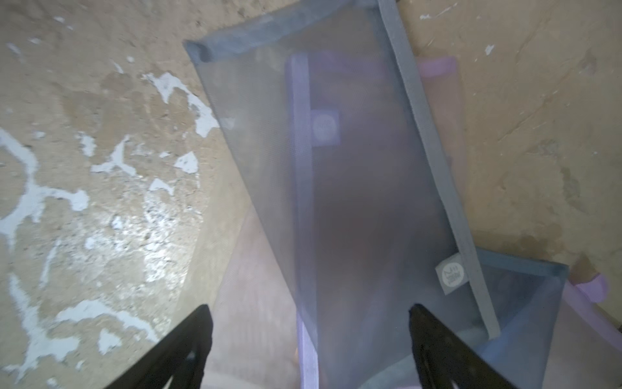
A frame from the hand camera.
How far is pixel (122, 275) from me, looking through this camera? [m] 0.150 metres
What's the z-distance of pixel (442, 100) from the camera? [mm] 162 millimetres
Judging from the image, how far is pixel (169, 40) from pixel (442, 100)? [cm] 19.5 centimetres
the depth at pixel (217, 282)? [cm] 15.6 centimetres
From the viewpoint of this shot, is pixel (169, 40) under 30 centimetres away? yes
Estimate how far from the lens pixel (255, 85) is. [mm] 150 millimetres
